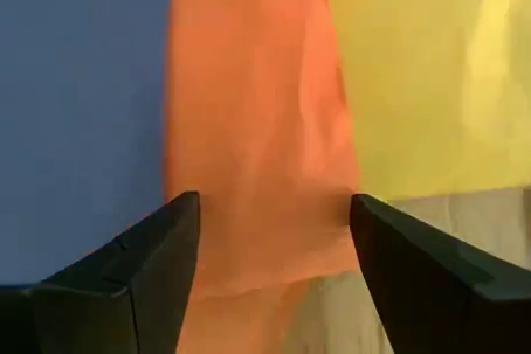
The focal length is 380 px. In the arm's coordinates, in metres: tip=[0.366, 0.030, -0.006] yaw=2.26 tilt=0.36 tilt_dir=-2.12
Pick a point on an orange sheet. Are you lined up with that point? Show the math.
Orange sheet: at (261, 144)
Going straight down, the gripper lands at: (279, 209)
Error right in the image ≈ -0.005 m
Error up in the image ≈ 0.019 m
Image right, in the arm's axes = (cos(yaw), sin(yaw)) = (cos(2.26), sin(2.26)) = (-0.636, 0.772)
Image up, in the arm's axes = (-sin(yaw), cos(yaw)) = (-0.772, -0.636)
Move = error right × image right + error up × image up = -0.005 × (-0.636, 0.772) + 0.019 × (-0.772, -0.636) = (-0.011, -0.016) m
New position = tip + move = (0.366, 0.030) + (-0.011, -0.016) = (0.355, 0.014) m
Distance to move = √((-0.011)² + (-0.016)²) = 0.019 m
Lined up (within 0.02 m)? 0.019 < 0.02, so yes
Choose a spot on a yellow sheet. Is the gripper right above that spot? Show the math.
Yellow sheet: at (456, 90)
Going straight down, the gripper lands at: (279, 209)
Error right in the image ≈ 0.049 m
Error up in the image ≈ 0.034 m
Image right, in the arm's axes = (cos(yaw), sin(yaw)) = (cos(2.26), sin(2.26)) = (-0.636, 0.772)
Image up, in the arm's axes = (-sin(yaw), cos(yaw)) = (-0.772, -0.636)
Move = error right × image right + error up × image up = 0.049 × (-0.636, 0.772) + 0.034 × (-0.772, -0.636) = (-0.057, 0.016) m
New position = tip + move = (0.366, 0.030) + (-0.057, 0.016) = (0.309, 0.046) m
Distance to move = √((-0.057)² + 0.016²) = 0.059 m
Lined up (within 0.02 m)? 0.059 ≥ 0.02, so no
